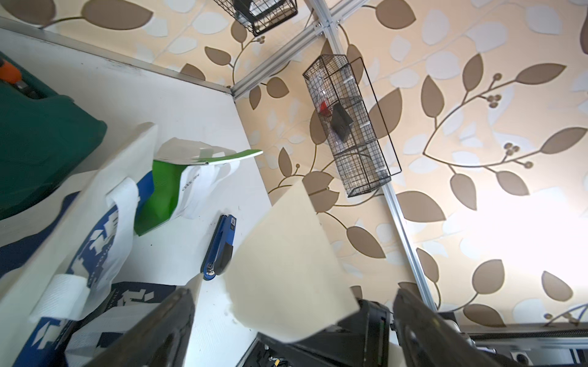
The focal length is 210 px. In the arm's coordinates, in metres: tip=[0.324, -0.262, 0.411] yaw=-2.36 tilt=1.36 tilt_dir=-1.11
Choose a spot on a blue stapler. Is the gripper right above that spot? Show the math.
Blue stapler: at (220, 247)
Spot straight below the gripper: (67, 341)
Offset right in the picture: about 0.202 m
Offset up in the picture: about 0.190 m
Picture right, in the arm's axes = (cos(yaw), sin(yaw)) = (cos(-2.36), sin(-2.36)) = (-0.710, -0.704)
Picture up, in the arm's axes = (-sin(yaw), cos(yaw)) = (0.704, -0.710)
Move = offset right * picture right + offset up * picture up = 0.202 * (-0.710, -0.704) + 0.190 * (0.704, -0.710) = (-0.010, -0.277) m
Goal = tip + move = (0.324, -0.262) + (-0.010, -0.277) = (0.314, -0.539) m
Distance to move = sqrt((-0.010)^2 + (-0.277)^2) = 0.277 m
Lined up (within 0.02 m)? 0.277 >= 0.02, so no
